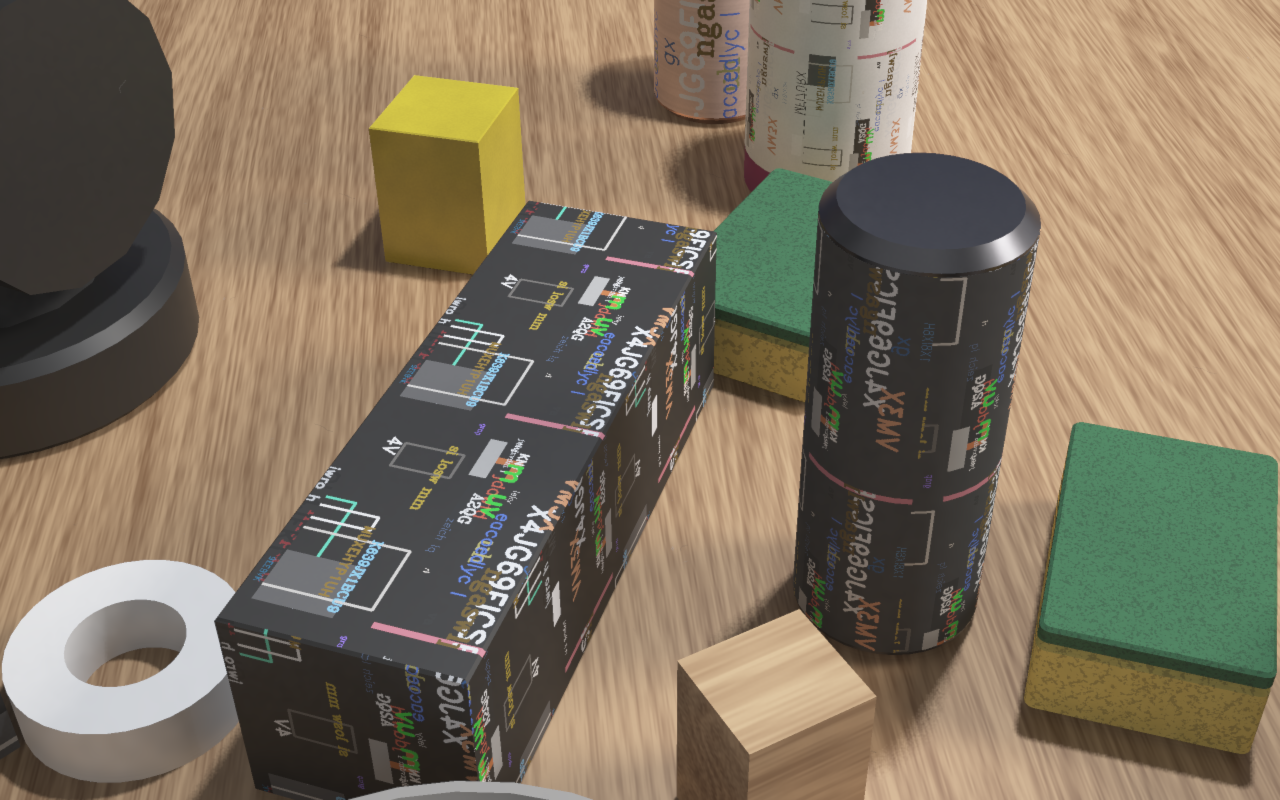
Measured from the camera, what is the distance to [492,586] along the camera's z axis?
0.380 m

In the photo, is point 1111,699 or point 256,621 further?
point 1111,699

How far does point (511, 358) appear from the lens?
0.452 m

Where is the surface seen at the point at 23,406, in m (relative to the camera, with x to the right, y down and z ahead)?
(-0.195, 0.002, 0.504)

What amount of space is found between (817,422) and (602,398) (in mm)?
62

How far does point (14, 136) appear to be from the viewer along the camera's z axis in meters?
0.465

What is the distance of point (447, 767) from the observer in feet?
1.238

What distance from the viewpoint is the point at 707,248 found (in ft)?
1.632

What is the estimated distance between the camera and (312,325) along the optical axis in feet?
1.887

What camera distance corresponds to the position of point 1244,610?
0.414 m

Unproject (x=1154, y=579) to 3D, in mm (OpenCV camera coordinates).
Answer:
(137, 48, 423)

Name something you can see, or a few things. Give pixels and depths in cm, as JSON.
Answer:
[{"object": "can", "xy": [908, 395], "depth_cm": 38.5}, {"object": "block", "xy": [772, 718], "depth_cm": 36.3}]

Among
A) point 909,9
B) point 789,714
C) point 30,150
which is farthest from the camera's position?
point 909,9

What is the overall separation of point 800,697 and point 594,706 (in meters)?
0.082

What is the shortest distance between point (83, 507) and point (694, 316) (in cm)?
20.0

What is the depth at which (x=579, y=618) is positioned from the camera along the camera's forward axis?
1.429 ft

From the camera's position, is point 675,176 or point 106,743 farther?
point 675,176

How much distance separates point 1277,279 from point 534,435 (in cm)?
31.9
